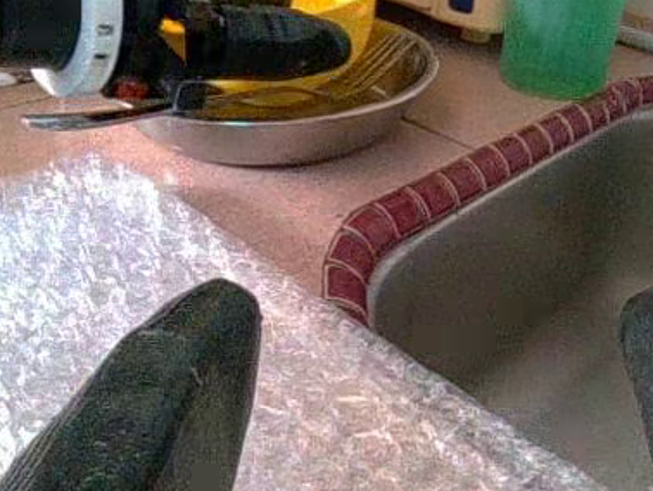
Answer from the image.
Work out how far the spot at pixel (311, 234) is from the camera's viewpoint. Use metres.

Around 0.261 m

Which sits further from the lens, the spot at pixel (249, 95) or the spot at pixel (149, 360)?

The spot at pixel (249, 95)

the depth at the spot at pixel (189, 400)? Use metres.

Around 0.071 m

